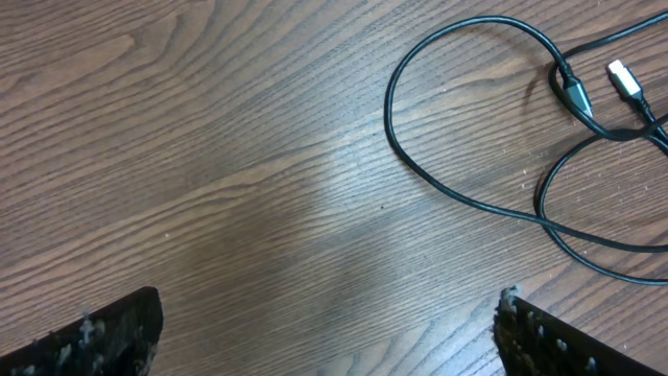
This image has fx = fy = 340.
### Across and up/down, how far is the small plug @ 624,81 from where the TCP is pointing? Give it in centimeters.
right by 21.7 centimeters / up by 3.4 centimeters

### Along the viewing direction, how far away is the small plug @ 624,81? Give it in centimeters.
25.1 centimeters

